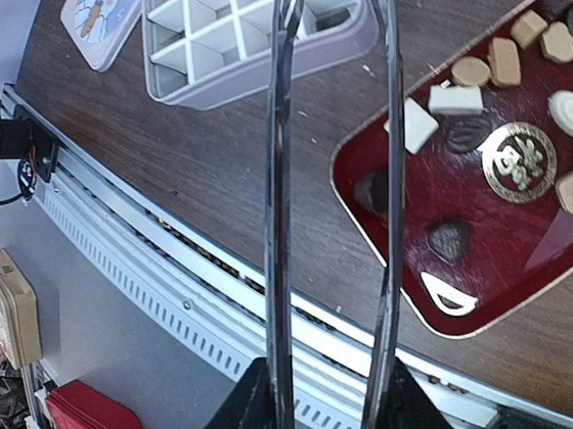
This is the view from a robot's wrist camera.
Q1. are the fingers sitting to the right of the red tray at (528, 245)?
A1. no

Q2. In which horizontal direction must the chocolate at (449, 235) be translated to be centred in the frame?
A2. left

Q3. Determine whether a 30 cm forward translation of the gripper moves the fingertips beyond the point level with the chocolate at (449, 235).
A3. yes

